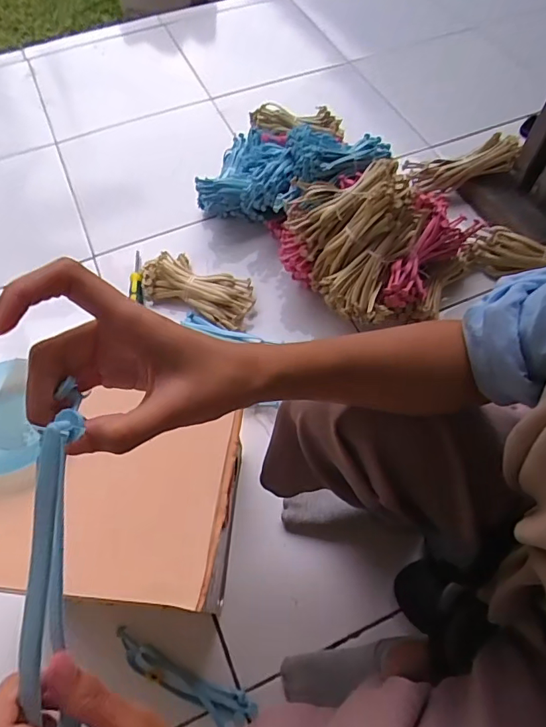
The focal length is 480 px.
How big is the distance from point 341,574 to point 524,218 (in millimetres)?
732

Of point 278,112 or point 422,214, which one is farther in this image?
point 278,112

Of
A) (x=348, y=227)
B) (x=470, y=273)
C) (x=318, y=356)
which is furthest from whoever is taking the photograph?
(x=470, y=273)

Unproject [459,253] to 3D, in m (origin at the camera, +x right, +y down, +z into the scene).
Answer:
(0.335, -0.198, 0.859)

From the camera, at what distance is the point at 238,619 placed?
0.637m

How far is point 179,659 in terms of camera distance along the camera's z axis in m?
0.615

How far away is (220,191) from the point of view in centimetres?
87.9

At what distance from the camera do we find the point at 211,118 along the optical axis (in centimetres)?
116.0

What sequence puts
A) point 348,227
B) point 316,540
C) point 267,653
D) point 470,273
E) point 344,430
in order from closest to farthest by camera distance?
point 344,430 → point 267,653 → point 316,540 → point 348,227 → point 470,273

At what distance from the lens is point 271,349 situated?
287mm

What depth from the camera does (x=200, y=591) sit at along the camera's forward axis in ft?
1.438

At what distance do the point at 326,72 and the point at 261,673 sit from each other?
1.287 m

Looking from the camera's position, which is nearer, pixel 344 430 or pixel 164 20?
pixel 344 430

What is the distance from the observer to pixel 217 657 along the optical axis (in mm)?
622

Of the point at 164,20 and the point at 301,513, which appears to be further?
the point at 164,20

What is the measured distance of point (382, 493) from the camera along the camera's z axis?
1.351 ft

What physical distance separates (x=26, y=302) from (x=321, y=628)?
59.7 centimetres

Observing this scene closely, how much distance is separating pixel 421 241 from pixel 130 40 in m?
1.106

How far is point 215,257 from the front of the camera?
103.9cm

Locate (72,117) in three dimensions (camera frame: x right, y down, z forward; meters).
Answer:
(-0.597, -0.733, 1.427)

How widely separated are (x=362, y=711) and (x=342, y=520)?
328mm

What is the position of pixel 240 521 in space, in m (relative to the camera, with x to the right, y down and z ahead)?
(-0.046, 0.227, 0.688)

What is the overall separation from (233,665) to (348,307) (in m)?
0.531
